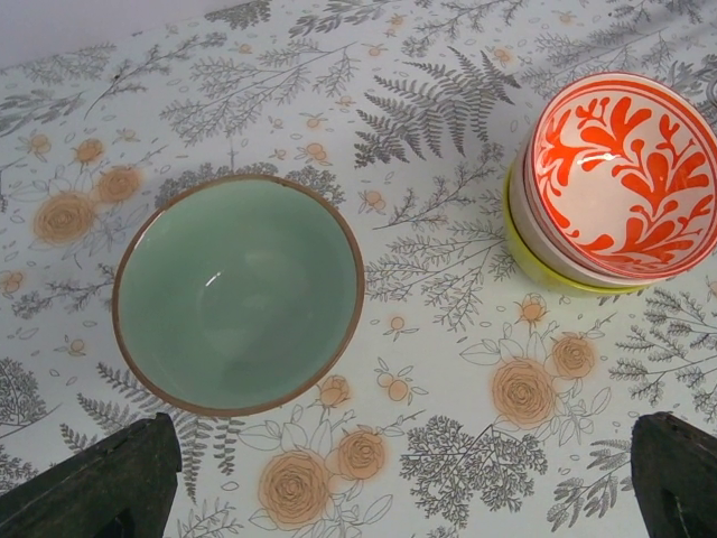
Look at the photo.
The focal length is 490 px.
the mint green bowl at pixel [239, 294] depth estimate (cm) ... 27.6
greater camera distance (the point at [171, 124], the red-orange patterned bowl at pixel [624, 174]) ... point at [171, 124]
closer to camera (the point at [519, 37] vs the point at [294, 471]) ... point at [294, 471]
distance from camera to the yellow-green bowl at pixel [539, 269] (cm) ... 27.7
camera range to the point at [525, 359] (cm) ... 30.1
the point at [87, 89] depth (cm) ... 38.8
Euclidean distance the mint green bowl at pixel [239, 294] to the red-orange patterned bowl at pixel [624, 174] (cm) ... 24.3
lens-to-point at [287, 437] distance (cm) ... 28.6
